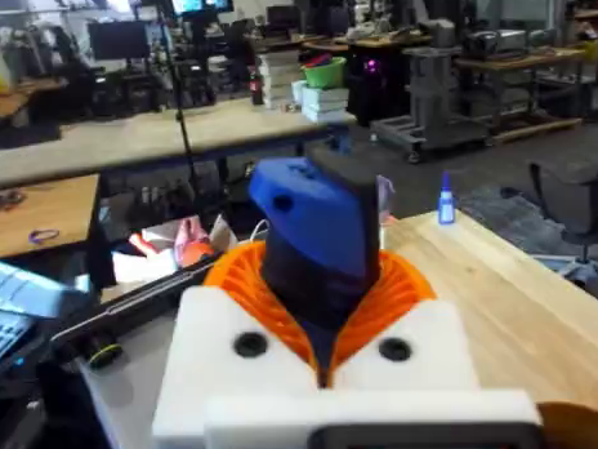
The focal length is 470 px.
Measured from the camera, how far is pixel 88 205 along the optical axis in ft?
5.19

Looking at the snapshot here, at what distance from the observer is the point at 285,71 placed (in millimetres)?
2757

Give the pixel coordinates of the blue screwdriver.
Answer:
[313,223]

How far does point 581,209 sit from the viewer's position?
5.373ft

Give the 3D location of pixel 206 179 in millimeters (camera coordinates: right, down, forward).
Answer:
(-625, -303, 3221)

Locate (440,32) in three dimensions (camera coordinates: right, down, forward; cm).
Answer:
(121.7, -165.3, 400.4)

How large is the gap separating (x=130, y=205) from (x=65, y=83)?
159.1cm

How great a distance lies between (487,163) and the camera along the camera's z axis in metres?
3.64

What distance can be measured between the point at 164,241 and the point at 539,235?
217.2 centimetres

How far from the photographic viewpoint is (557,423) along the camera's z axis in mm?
454

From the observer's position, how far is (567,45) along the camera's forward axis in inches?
183.16

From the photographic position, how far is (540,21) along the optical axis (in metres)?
4.49

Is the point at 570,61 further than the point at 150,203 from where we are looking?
Yes

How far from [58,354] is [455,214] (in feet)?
2.97

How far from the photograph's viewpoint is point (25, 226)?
147.3 cm

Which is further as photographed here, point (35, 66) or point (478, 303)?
point (35, 66)

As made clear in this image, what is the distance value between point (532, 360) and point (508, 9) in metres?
5.13

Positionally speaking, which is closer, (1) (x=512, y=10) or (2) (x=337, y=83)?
(2) (x=337, y=83)
